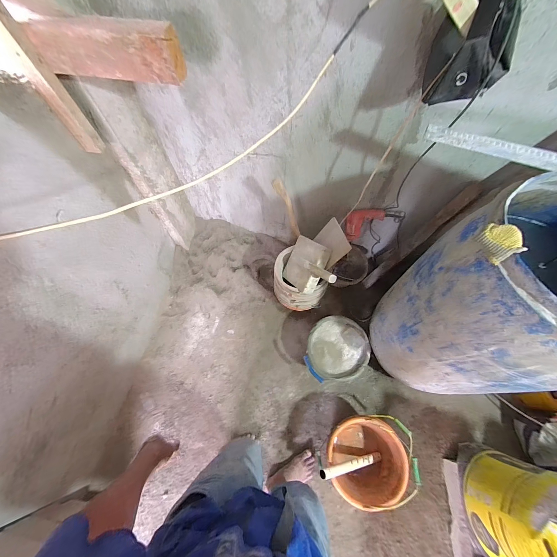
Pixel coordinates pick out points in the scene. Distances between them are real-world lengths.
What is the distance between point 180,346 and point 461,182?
4.777 feet

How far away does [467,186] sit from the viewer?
0.93 meters

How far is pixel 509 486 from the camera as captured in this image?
80.6 cm

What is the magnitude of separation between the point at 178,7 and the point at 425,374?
131.9 centimetres

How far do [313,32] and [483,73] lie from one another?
419mm

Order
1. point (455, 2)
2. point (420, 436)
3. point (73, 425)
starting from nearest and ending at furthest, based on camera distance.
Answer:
point (455, 2), point (73, 425), point (420, 436)

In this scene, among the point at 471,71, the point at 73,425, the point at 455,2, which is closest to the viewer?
the point at 455,2

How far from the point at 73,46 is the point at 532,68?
3.587 feet

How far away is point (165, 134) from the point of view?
1.02 m

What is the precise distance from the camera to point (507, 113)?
0.72 m

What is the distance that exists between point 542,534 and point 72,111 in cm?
165.9

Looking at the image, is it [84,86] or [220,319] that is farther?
[220,319]

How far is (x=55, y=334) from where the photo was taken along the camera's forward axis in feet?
2.63

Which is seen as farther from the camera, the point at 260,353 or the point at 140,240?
the point at 260,353

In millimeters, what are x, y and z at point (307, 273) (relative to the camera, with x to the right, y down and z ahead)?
(122, -21, 1058)

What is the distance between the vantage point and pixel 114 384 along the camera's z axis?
3.666ft

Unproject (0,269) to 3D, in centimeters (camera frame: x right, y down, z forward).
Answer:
(-69.8, -2.2, 63.1)

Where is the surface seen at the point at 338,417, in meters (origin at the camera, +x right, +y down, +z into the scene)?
(0.293, 0.677, 1.225)

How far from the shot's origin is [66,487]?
3.118ft

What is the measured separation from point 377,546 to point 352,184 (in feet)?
4.86

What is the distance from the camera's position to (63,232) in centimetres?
76.9

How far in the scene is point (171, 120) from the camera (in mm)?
967

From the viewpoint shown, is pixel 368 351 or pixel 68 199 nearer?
pixel 68 199
